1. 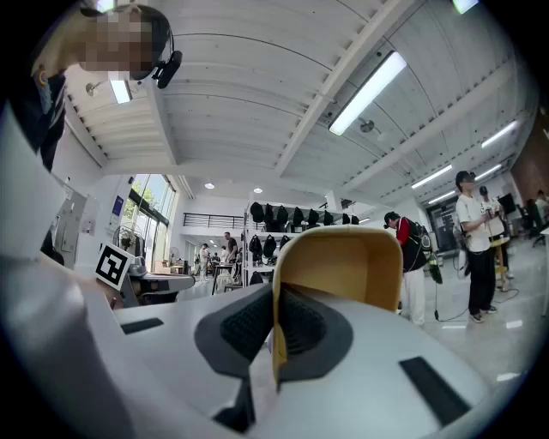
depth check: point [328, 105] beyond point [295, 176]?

no

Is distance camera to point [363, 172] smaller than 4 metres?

yes

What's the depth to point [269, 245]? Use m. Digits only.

1.48

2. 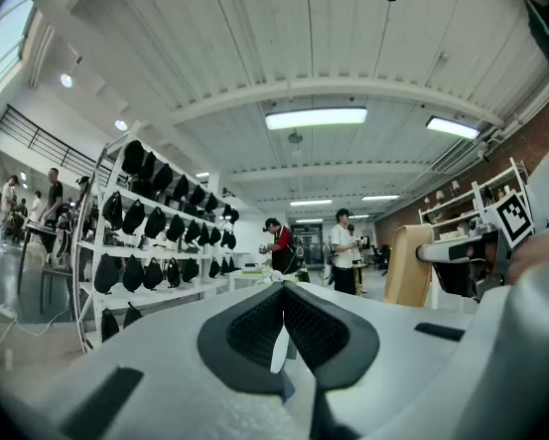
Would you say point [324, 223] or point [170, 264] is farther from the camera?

point [324, 223]

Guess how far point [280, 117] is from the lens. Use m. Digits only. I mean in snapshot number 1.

1.48

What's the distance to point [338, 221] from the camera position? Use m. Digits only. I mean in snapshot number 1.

2.40

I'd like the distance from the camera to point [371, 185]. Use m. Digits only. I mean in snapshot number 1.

3.07

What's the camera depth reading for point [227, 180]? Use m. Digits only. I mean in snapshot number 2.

3.23

